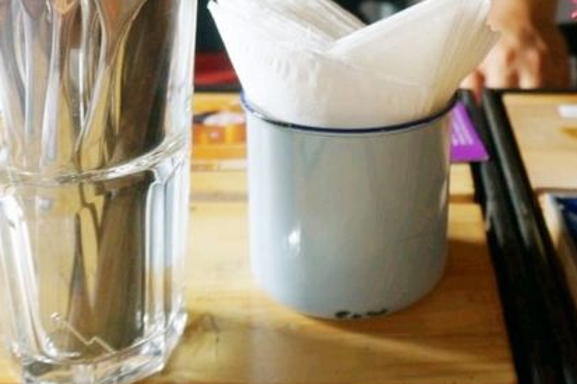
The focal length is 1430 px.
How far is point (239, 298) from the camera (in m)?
0.609
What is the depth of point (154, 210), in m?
0.557
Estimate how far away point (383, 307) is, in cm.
59.6
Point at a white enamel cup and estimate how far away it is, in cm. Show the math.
Position in the image: (347, 212)
Endpoints: (249, 207), (444, 218)
Span in pixels = sqrt((444 - 249)**2 + (218 - 207)**2) = 195 px
Physical span ~ 8.0 cm
Depth = focal length * physical span / span in pixels = 1430 * 8.0 / 195 = 58.7 cm
